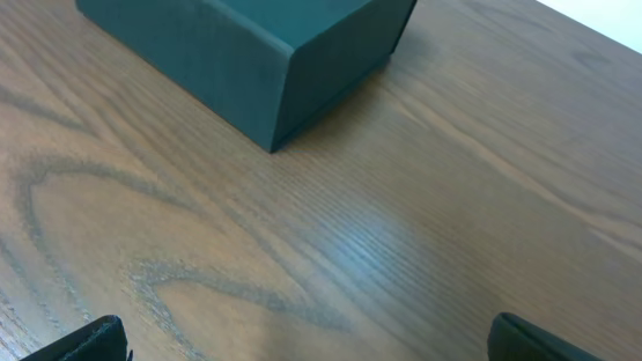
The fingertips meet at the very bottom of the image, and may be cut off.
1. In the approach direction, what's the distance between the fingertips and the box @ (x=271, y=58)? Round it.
14 cm in the pointing direction.
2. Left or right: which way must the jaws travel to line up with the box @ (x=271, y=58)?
Confirmed: left.
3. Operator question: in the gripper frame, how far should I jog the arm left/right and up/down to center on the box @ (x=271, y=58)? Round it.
The gripper should go 2 cm to the left and 6 cm up.
